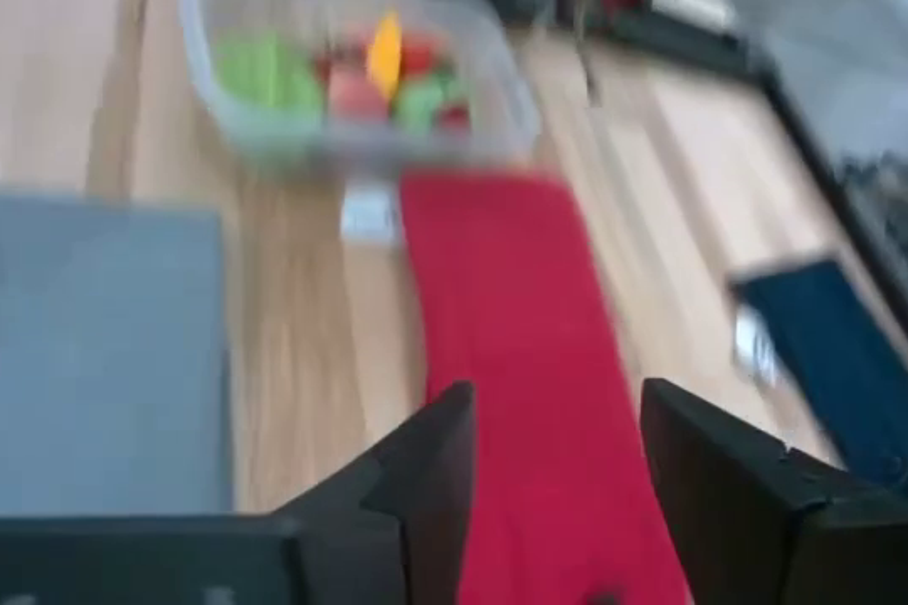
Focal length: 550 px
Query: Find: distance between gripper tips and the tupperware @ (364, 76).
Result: 226 millimetres.
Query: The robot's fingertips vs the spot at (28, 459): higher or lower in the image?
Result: Higher.
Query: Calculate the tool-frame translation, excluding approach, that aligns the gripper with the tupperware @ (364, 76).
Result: Left 83 millimetres, up 68 millimetres.
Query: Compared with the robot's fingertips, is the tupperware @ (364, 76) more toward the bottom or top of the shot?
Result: Top.
